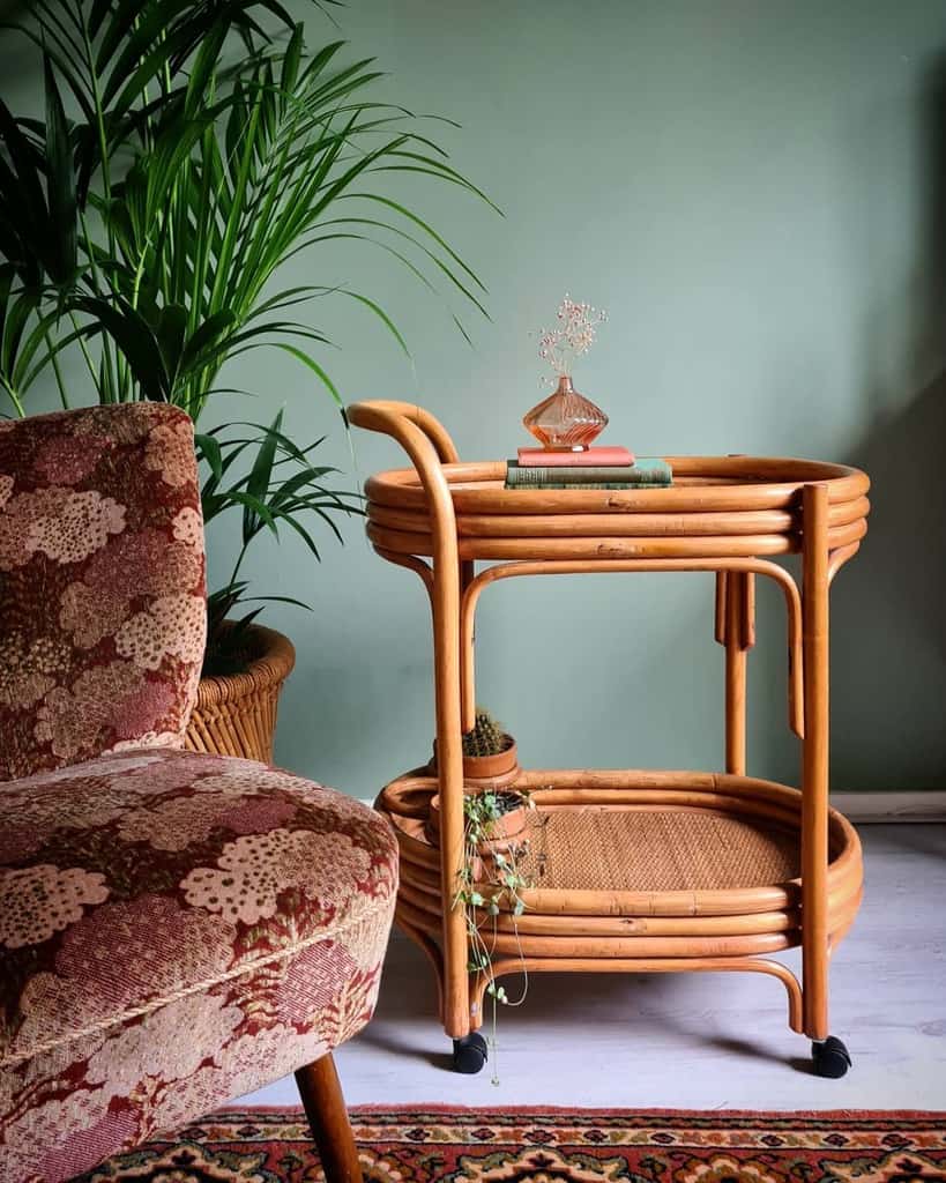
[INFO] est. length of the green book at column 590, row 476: 0.20 m
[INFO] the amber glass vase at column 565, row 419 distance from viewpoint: 2.35 m
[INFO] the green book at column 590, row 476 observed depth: 2.15 m
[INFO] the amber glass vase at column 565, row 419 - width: 0.11 m
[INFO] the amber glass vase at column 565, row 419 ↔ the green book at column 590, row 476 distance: 0.22 m
